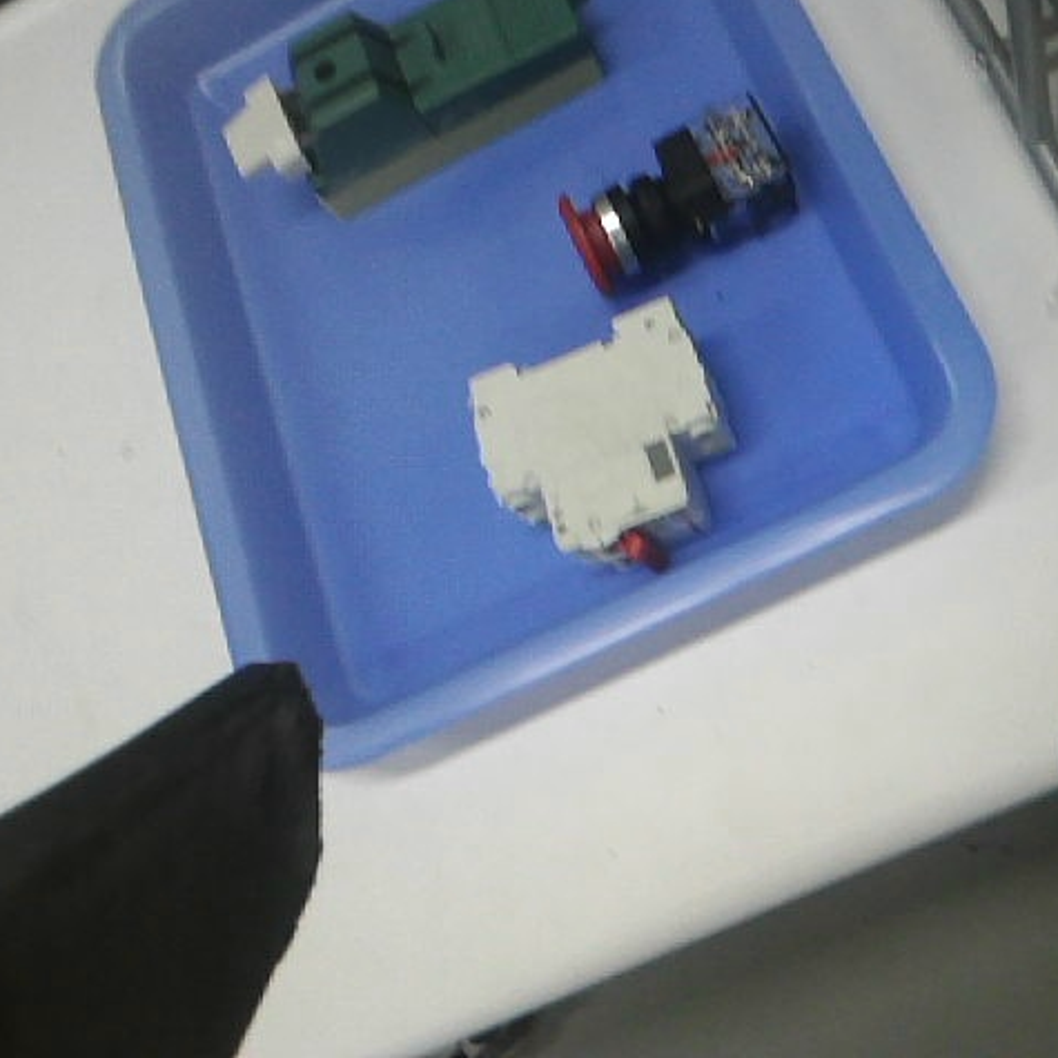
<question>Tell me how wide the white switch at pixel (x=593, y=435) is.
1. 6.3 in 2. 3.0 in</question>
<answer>2</answer>
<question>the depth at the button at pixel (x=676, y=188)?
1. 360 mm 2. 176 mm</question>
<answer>1</answer>
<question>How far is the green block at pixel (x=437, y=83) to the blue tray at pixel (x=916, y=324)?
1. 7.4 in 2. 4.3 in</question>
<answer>1</answer>
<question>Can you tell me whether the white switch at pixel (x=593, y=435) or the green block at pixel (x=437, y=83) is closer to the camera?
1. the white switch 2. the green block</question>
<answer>1</answer>
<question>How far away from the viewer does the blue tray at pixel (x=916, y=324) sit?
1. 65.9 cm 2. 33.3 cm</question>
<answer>2</answer>
